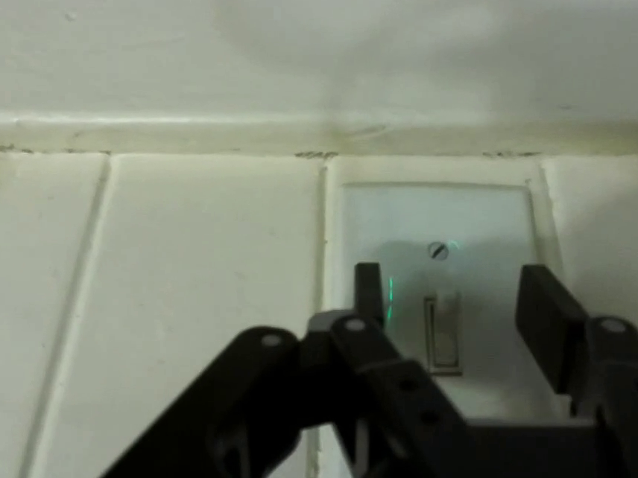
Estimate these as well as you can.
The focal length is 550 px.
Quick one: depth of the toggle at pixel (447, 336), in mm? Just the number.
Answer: 173
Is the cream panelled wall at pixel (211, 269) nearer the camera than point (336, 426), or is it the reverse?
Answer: point (336, 426)
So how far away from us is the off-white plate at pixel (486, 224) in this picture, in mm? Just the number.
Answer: 193
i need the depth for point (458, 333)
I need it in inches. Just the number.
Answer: 6.8
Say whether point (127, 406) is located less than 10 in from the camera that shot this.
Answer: Yes.
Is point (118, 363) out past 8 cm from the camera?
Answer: Yes.
